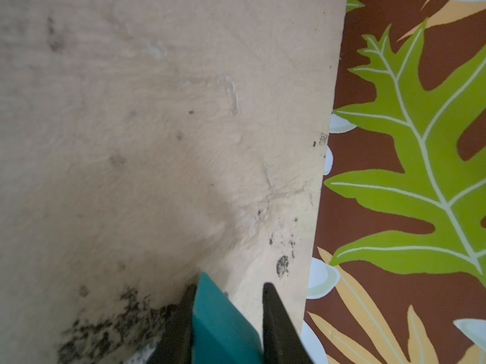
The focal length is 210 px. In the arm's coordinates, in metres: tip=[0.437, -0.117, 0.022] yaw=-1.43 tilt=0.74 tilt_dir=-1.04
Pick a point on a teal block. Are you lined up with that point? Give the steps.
Teal block: pixel (219, 327)
Spot straight below the gripper: (219, 294)
Gap right in the image ≈ -0.013 m
Gap up in the image ≈ 0.004 m
Image right, in the arm's axes = (cos(yaw), sin(yaw)) = (cos(-1.43), sin(-1.43)) = (0.140, -0.990)
Image up, in the arm's axes = (-sin(yaw), cos(yaw)) = (0.990, 0.140)
Move = gap right × image right + gap up × image up = -0.013 × (0.140, -0.990) + 0.004 × (0.990, 0.140) = (0.002, 0.013) m
Target = tip + move = (0.437, -0.117) + (0.002, 0.013) = (0.439, -0.104) m
Distance to move = √(0.002² + 0.013²) = 0.013 m
Lined up (within 0.02 m)? 0.013 < 0.02, so yes
